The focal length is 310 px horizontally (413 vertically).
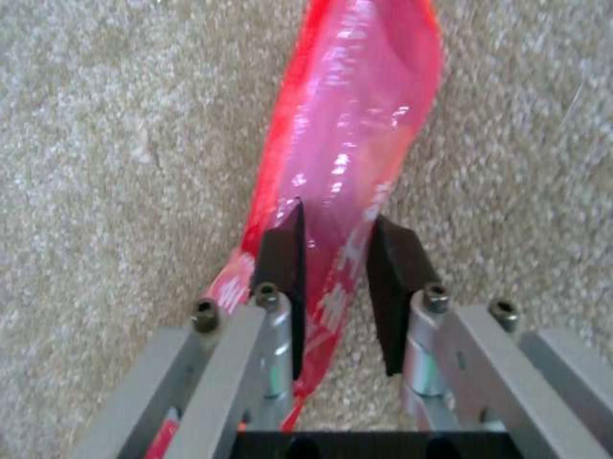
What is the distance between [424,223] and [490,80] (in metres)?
0.07

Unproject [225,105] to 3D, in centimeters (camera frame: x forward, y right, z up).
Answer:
(22.4, -6.0, 6.5)

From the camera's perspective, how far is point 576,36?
0.17 meters

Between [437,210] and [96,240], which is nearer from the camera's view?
[437,210]

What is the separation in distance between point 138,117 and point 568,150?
0.29 m

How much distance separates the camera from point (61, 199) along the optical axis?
0.25 metres

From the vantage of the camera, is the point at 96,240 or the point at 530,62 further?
the point at 96,240

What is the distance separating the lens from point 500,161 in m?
0.17

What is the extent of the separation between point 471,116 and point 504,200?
40 mm

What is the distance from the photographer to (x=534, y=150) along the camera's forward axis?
169 millimetres

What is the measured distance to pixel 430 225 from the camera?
17.8cm

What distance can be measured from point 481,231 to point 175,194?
20.5cm

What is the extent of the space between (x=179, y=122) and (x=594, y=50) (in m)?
0.26

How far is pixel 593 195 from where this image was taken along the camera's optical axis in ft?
0.53

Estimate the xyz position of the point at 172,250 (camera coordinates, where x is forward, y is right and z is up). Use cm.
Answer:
(23.1, -10.1, -1.5)

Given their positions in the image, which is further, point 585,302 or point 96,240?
point 96,240

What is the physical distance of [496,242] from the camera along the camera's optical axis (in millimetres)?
170

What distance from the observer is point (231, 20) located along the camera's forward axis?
0.754 ft

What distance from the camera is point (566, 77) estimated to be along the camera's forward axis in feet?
0.55

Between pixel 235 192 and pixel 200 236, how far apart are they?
3.6cm

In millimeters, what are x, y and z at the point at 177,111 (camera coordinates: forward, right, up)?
(234, -99, 64)
